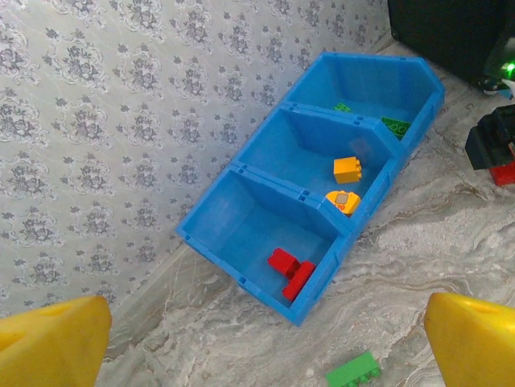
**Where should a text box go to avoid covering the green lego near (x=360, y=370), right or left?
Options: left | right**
left

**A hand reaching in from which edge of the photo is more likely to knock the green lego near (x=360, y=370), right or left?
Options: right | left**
right

